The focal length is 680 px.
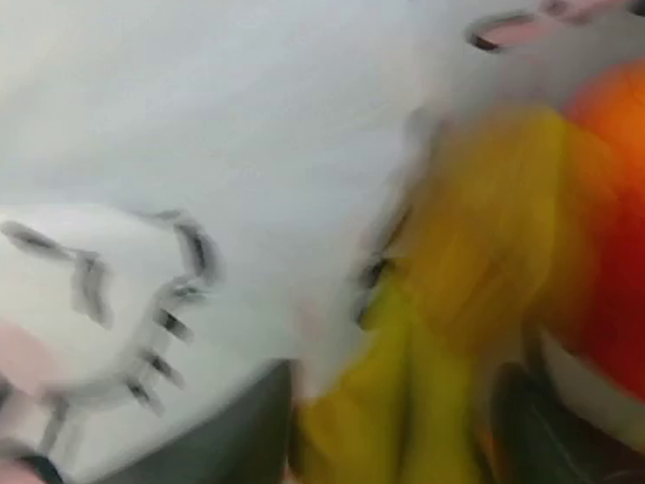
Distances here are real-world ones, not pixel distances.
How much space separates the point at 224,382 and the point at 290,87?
0.227 ft

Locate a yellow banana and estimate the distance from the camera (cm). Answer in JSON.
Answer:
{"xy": [413, 477], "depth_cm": 11.9}

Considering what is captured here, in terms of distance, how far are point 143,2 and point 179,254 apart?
5.0 cm

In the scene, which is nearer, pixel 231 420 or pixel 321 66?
pixel 231 420

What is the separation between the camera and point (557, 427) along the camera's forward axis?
94mm

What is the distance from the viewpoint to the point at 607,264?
113 millimetres

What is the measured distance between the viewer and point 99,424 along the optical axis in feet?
0.532

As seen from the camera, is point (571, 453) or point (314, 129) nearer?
point (571, 453)

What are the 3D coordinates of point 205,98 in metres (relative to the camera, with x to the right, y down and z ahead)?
(-0.023, -0.029, 0.142)

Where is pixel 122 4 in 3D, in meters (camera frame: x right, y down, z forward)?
(-0.037, -0.044, 0.135)

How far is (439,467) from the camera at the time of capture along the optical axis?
11.7 centimetres

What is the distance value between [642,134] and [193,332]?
0.103 m

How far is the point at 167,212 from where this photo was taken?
0.488 ft

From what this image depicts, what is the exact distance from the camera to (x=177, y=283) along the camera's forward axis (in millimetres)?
154

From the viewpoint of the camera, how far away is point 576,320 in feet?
0.376

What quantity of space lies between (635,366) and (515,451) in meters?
0.026

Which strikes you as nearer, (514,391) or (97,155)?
(514,391)

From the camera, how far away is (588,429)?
0.310 feet
